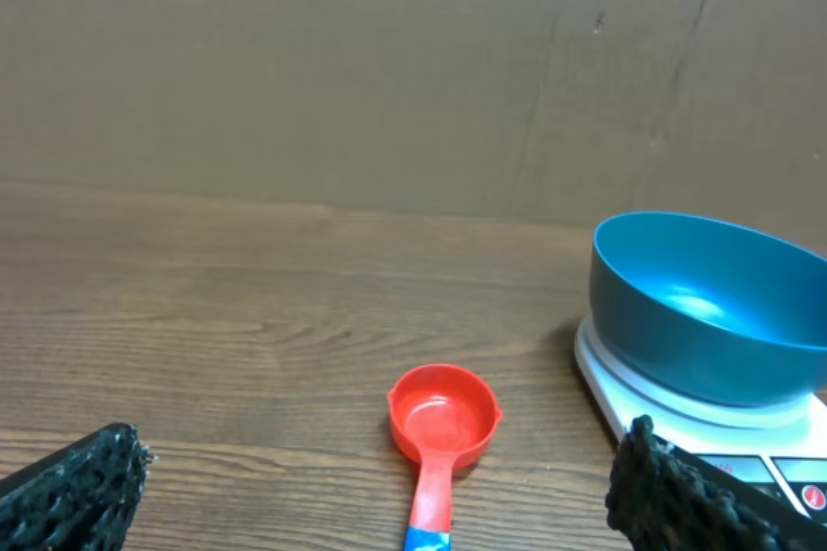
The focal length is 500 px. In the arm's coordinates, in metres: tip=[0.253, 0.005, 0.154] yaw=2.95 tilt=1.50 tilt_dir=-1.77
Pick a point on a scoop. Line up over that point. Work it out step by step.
Scoop: at (447, 414)
Where the gripper would land: below the picture
Offset right in the picture ≈ 0.053 m
Offset up in the picture ≈ 0.161 m
Picture right, in the arm's axes = (cos(yaw), sin(yaw)) = (cos(2.95), sin(2.95)) = (-0.982, 0.190)
Picture up, in the arm's axes = (-sin(yaw), cos(yaw)) = (-0.190, -0.982)
Move = offset right × picture right + offset up × picture up = 0.053 × (-0.982, 0.190) + 0.161 × (-0.190, -0.982) = (-0.083, -0.148) m
Goal = tip + move = (0.253, 0.005) + (-0.083, -0.148) = (0.170, -0.143) m
Length of the move = √((-0.083)² + (-0.148)²) = 0.170 m
Lined up before the move (within 0.02 m)? 0.170 ≥ 0.02, so no
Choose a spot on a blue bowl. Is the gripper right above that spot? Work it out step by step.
Blue bowl: at (737, 316)
Where the gripper would land: below the picture
Offset right in the picture ≈ 0.277 m
Offset up in the picture ≈ 0.243 m
Picture right, in the arm's axes = (cos(yaw), sin(yaw)) = (cos(2.95), sin(2.95)) = (-0.982, 0.190)
Picture up, in the arm's axes = (-sin(yaw), cos(yaw)) = (-0.190, -0.982)
Move = offset right × picture right + offset up × picture up = 0.277 × (-0.982, 0.190) + 0.243 × (-0.190, -0.982) = (-0.318, -0.186) m
Goal = tip + move = (0.253, 0.005) + (-0.318, -0.186) = (-0.065, -0.181) m
Length of the move = √((-0.318)² + (-0.186)²) = 0.368 m
Lined up (within 0.02 m)? 0.368 ≥ 0.02, so no
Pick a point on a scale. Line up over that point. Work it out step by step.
Scale: at (784, 446)
Where the gripper would land: below the picture
Offset right in the picture ≈ 0.254 m
Offset up in the picture ≈ 0.141 m
Picture right, in the arm's axes = (cos(yaw), sin(yaw)) = (cos(2.95), sin(2.95)) = (-0.982, 0.190)
Picture up, in the arm's axes = (-sin(yaw), cos(yaw)) = (-0.190, -0.982)
Move = offset right × picture right + offset up × picture up = 0.254 × (-0.982, 0.190) + 0.141 × (-0.190, -0.982) = (-0.276, -0.090) m
Goal = tip + move = (0.253, 0.005) + (-0.276, -0.090) = (-0.023, -0.085) m
Length of the move = √((-0.276)² + (-0.090)²) = 0.290 m
Lined up before the move (within 0.02 m)? 0.290 ≥ 0.02, so no
